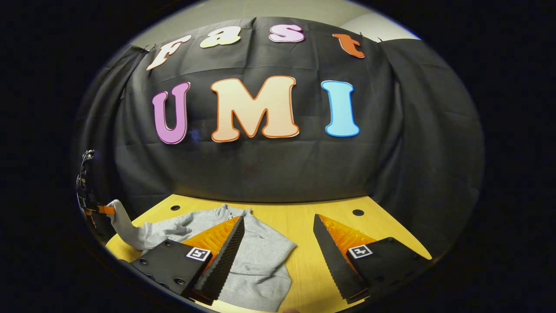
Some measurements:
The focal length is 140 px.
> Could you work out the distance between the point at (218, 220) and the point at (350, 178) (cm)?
around 63.2 centimeters
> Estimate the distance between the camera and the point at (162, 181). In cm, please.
around 59.3 centimeters
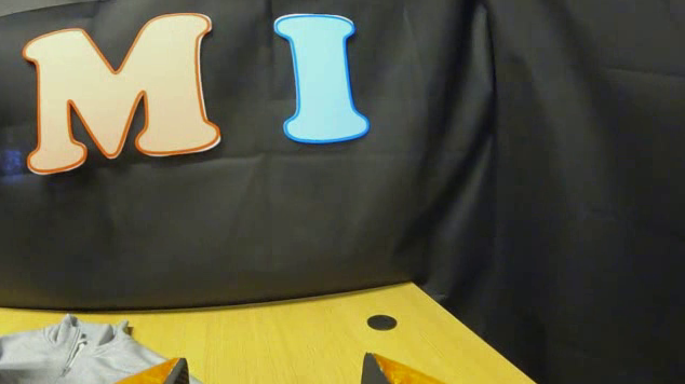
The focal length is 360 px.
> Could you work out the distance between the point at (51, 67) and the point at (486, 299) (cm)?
around 119.9 centimeters
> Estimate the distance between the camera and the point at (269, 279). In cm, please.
around 65.9 centimeters
